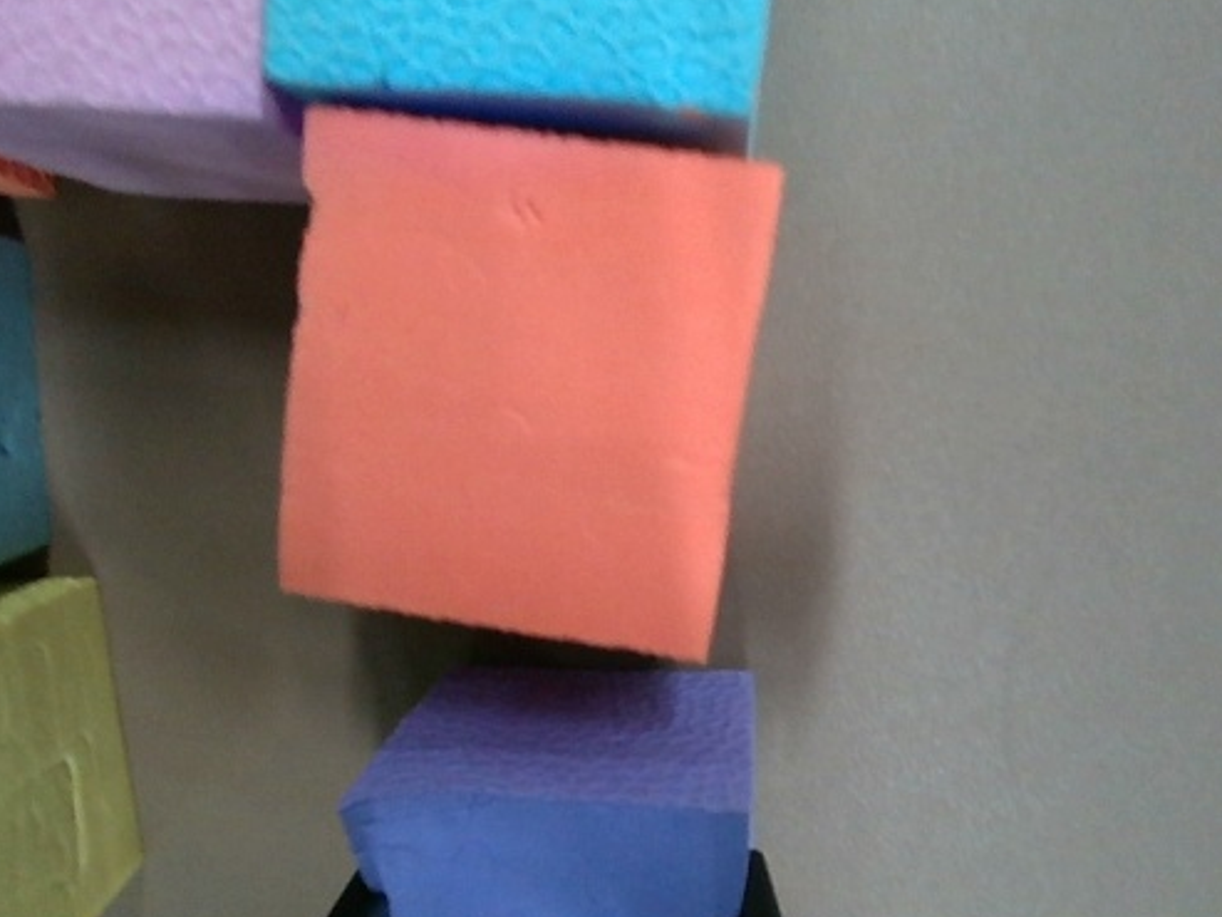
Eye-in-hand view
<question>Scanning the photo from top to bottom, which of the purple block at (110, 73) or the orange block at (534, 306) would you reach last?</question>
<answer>the orange block</answer>
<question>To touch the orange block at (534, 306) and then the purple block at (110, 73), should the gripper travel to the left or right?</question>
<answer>left</answer>
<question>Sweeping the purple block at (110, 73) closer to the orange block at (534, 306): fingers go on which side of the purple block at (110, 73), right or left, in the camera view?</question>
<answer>left</answer>
